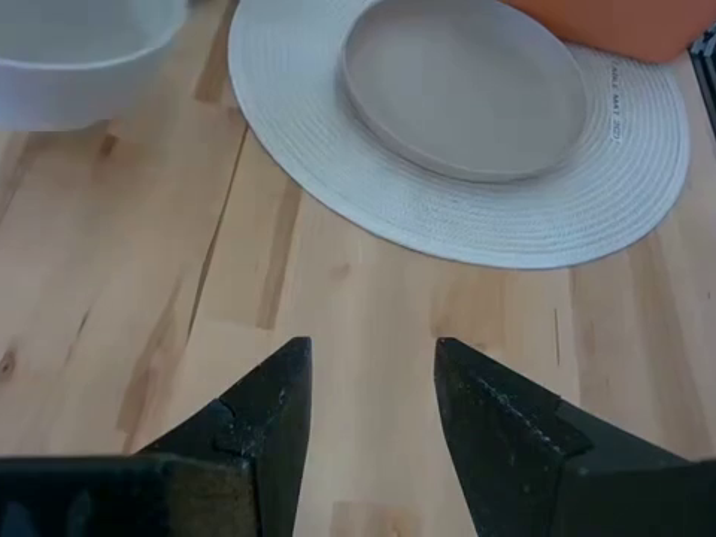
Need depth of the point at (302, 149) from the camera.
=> It's roughly 12.7 inches from the lens.
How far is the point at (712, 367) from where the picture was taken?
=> Its depth is about 12.1 inches.
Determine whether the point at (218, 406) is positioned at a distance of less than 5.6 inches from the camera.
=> yes
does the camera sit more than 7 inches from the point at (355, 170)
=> yes
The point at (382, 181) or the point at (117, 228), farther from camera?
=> The point at (382, 181) is farther.
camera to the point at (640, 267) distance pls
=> It's about 13.0 inches away.
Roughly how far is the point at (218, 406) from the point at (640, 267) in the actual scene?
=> Around 13.2 inches, point to point.
